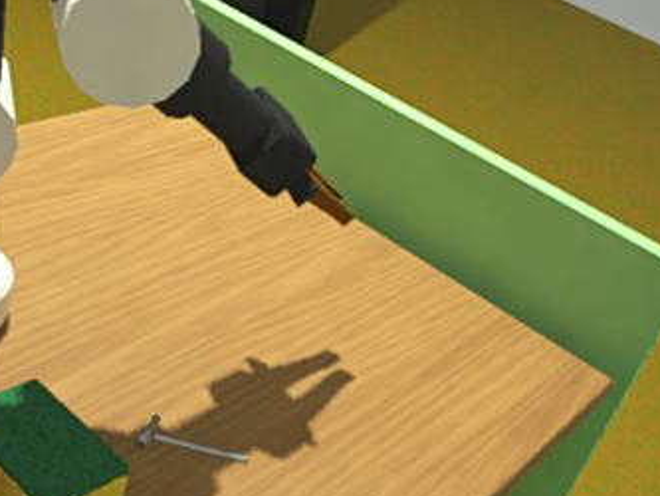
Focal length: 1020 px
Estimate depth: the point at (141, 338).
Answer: 78.7cm
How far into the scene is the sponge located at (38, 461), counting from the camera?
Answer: 60.1cm
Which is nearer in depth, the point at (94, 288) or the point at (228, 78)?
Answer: the point at (228, 78)
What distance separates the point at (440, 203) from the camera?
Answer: 101.1cm
